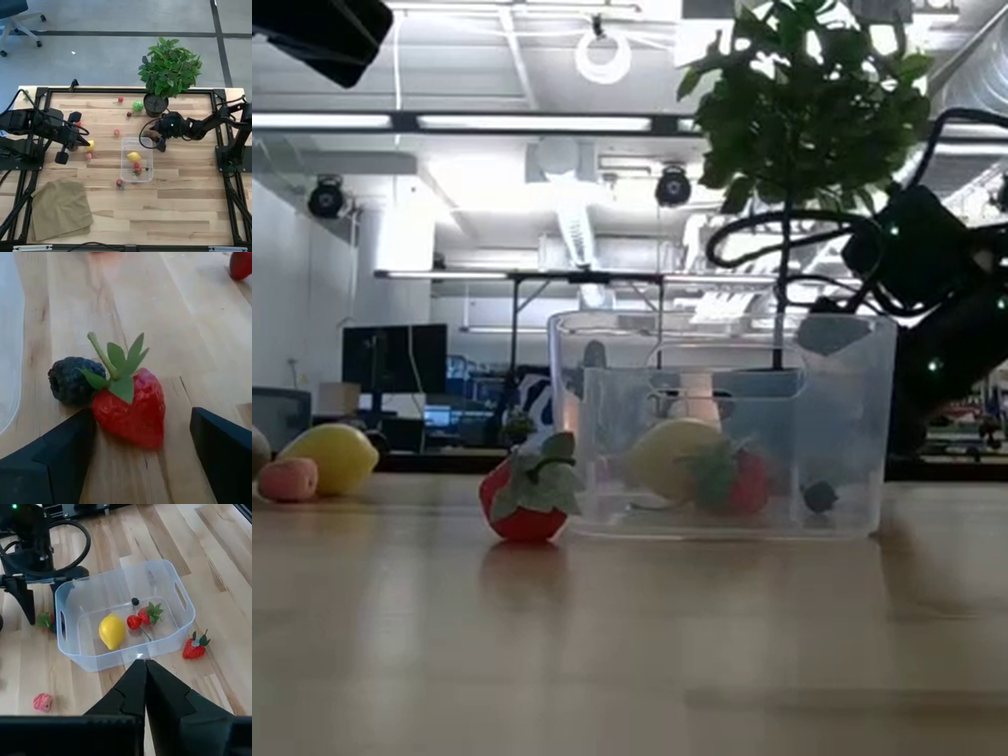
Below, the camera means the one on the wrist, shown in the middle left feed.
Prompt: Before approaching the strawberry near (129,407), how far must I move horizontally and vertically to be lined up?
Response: Left by 0.8 cm and up by 1.1 cm.

